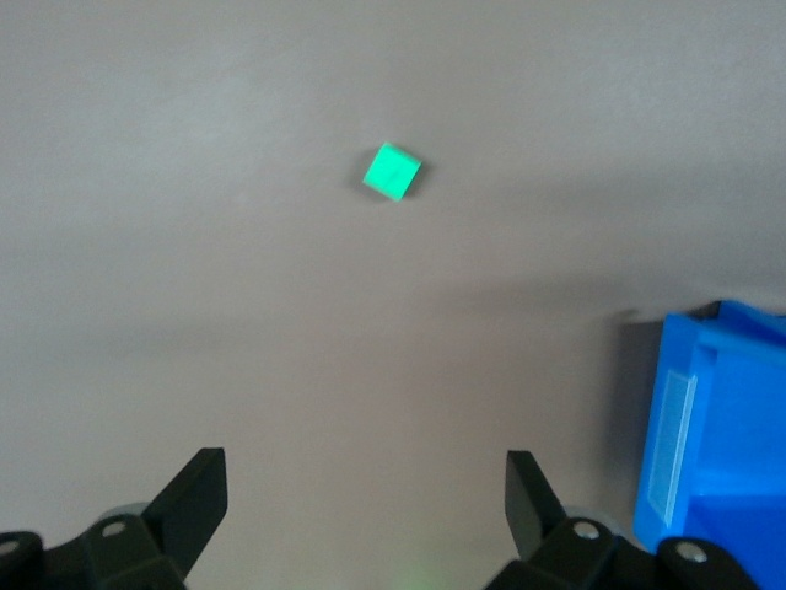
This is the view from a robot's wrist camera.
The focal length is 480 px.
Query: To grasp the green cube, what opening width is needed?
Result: About 0.037 m across.
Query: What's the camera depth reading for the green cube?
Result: Somewhere near 0.420 m.
